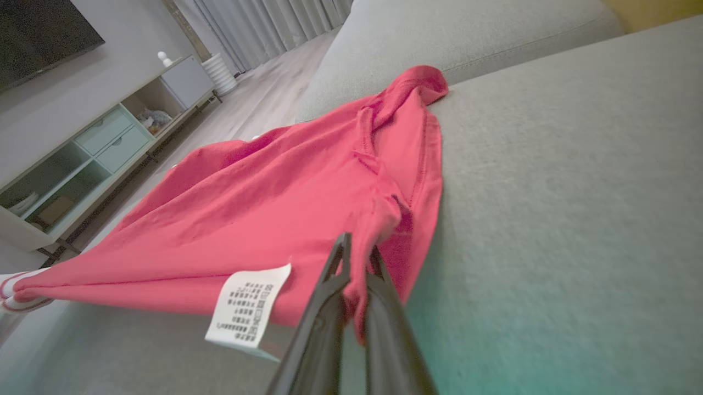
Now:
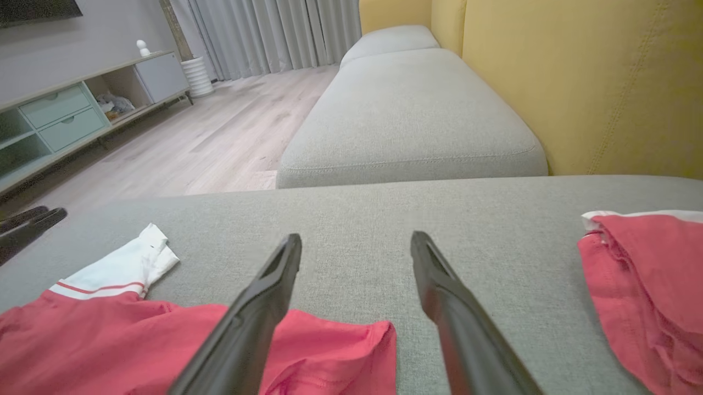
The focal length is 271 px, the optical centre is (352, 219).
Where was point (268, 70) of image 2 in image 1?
[283, 48]
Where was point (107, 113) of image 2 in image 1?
[149, 128]
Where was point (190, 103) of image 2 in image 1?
[219, 102]
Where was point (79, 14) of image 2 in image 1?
[102, 42]
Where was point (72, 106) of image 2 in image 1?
[117, 128]
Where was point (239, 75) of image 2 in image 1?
[258, 63]
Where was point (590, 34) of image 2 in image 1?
out of view
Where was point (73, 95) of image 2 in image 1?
[115, 118]
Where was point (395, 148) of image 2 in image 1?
[418, 63]
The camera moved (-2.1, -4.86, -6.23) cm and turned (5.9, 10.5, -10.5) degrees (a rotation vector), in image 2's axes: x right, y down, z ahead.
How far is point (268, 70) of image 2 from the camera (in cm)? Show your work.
Match in image 1: (283, 48)
Lens distortion: small
With the camera's turn undone = (283, 48) rotated by (-5.9, -10.5, 10.5) degrees = (264, 63)
Disparity in y = 63 − 70 = -7 px, too small to triangulate
Depth ≈ 339.9 cm
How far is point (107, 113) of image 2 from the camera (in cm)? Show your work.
Match in image 1: (149, 128)
Lens distortion: too large to triangulate
Depth ≈ 198.0 cm
